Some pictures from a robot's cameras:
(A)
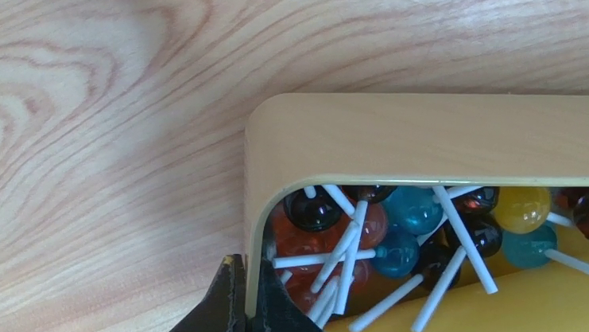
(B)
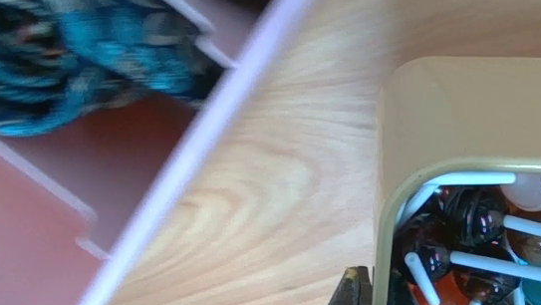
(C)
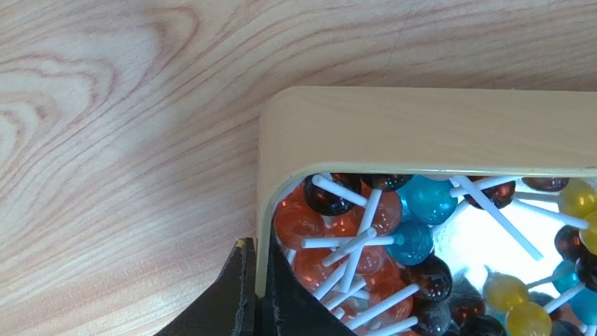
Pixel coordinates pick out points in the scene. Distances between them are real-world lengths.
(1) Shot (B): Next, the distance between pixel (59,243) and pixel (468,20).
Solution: 16.0 centimeters
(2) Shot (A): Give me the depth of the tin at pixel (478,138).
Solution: 11.6 centimeters
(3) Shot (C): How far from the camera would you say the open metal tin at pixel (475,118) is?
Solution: 12.5 centimeters
